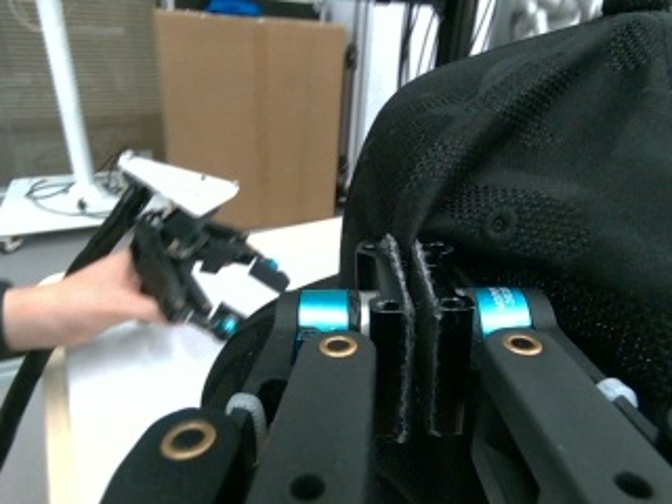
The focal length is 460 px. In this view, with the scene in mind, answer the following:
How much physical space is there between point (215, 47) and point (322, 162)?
27.54 inches

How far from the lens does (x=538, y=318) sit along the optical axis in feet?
0.26

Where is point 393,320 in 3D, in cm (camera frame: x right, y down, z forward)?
(1.0, 1.2, 8.2)

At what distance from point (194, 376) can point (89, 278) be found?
124mm

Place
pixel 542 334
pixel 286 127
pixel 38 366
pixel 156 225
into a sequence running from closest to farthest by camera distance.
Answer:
1. pixel 542 334
2. pixel 156 225
3. pixel 38 366
4. pixel 286 127

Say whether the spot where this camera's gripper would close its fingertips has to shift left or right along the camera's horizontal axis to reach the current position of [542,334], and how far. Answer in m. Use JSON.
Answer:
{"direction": "right", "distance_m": 0.019}

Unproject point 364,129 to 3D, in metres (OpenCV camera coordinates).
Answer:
(0.141, -0.600, 2.226)

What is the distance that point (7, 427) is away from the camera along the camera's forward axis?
17.83 inches

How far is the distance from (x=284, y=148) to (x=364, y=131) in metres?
0.41

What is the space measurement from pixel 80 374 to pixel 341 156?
6.754 ft

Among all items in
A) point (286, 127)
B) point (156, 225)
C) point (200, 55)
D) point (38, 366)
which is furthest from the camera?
point (286, 127)

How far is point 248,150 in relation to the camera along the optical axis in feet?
6.66

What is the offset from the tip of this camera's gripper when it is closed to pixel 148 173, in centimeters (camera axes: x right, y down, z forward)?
(-16.1, -6.8, 25.3)

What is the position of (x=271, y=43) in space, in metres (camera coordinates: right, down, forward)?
(-0.261, -0.861, 1.885)

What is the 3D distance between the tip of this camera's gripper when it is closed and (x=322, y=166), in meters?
2.17

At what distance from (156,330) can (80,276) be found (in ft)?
0.38

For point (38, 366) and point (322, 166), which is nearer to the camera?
point (38, 366)

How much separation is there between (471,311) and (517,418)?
2.3 cm

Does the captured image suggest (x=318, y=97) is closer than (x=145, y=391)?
No

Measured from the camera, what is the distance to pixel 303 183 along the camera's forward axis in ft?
7.30

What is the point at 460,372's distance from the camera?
8.2cm

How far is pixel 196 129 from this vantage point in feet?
6.21

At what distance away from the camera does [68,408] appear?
15.45 inches

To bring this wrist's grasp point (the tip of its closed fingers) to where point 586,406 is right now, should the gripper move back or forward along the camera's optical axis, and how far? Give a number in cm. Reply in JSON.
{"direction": "back", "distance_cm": 5.6}

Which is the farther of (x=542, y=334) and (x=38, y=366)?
(x=38, y=366)

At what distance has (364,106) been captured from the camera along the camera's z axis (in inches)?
85.99

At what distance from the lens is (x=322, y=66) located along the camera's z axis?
203.2 cm
